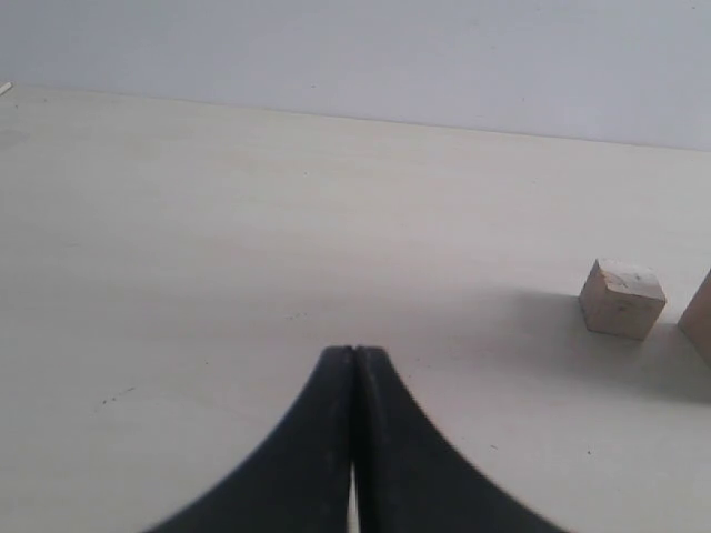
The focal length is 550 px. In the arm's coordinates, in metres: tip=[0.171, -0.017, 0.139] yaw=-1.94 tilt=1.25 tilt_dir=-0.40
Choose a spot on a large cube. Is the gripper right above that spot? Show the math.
Large cube: at (700, 317)
Spot straight below the gripper: below the image
Error right in the image ≈ 0.260 m
Error up in the image ≈ 0.198 m
Image right, in the arm's axes = (cos(yaw), sin(yaw)) = (cos(-1.94), sin(-1.94)) = (-0.361, -0.933)
Image up, in the arm's axes = (-sin(yaw), cos(yaw)) = (0.933, -0.361)
Move = error right × image right + error up × image up = 0.260 × (-0.361, -0.933) + 0.198 × (0.933, -0.361) = (0.091, -0.314) m
New position = tip + move = (0.171, -0.017) + (0.091, -0.314) = (0.262, -0.331) m
Length of the move = √(0.091² + (-0.314)²) = 0.327 m
Lined up (within 0.02 m)? 0.327 ≥ 0.02, so no
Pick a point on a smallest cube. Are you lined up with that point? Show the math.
Smallest cube: at (621, 298)
Spot straight below the gripper: below the image
Error right in the image ≈ 0.195 m
Error up in the image ≈ 0.197 m
Image right, in the arm's axes = (cos(yaw), sin(yaw)) = (cos(-1.94), sin(-1.94)) = (-0.361, -0.933)
Image up, in the arm's axes = (-sin(yaw), cos(yaw)) = (0.933, -0.361)
Move = error right × image right + error up × image up = 0.195 × (-0.361, -0.933) + 0.197 × (0.933, -0.361) = (0.113, -0.253) m
New position = tip + move = (0.171, -0.017) + (0.113, -0.253) = (0.284, -0.270) m
Length of the move = √(0.113² + (-0.253)²) = 0.277 m
Lined up (within 0.02 m)? 0.277 ≥ 0.02, so no
